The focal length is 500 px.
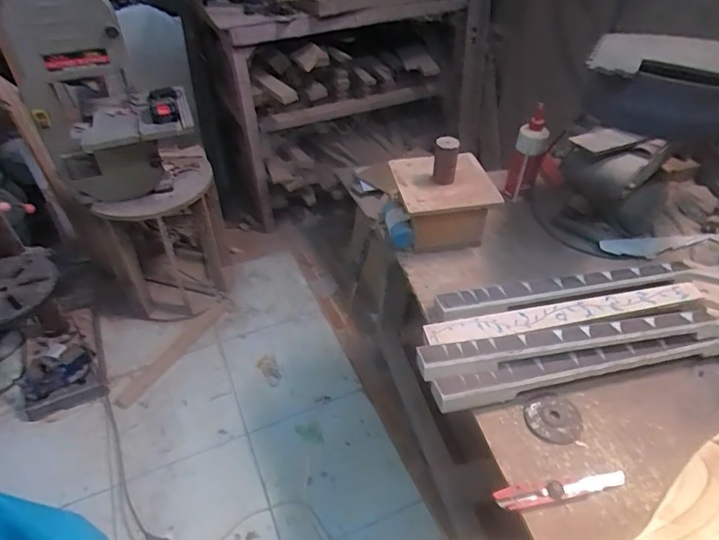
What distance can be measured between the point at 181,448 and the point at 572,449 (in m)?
1.19

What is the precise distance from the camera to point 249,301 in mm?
1933

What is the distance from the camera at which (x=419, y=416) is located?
64.29 inches

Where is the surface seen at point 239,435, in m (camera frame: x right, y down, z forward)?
(-0.374, 0.517, 1.556)

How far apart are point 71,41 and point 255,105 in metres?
0.67

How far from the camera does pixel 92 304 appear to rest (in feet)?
6.17

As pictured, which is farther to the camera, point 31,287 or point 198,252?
point 198,252

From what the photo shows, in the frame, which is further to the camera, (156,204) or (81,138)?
(156,204)

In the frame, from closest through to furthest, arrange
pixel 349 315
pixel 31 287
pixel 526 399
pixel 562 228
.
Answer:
pixel 526 399 < pixel 562 228 < pixel 31 287 < pixel 349 315

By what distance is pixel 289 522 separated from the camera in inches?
54.09

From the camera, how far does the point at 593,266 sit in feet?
3.43

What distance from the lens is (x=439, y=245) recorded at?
3.574ft

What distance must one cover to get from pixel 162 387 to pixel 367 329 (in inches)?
28.73

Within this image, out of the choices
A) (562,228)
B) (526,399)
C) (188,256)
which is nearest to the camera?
(526,399)

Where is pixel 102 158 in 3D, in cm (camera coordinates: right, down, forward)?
(-74.1, -32.2, 143.4)

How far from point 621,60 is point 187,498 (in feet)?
4.88

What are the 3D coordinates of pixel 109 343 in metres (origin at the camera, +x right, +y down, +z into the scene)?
(-0.870, 0.255, 1.731)

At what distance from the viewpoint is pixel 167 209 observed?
1649mm

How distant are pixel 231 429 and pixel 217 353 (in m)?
0.31

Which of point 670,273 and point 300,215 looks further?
point 300,215

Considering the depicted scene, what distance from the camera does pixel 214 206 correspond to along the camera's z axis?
1937 millimetres

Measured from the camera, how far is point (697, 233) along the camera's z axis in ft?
3.63

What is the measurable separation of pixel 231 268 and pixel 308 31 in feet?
3.16
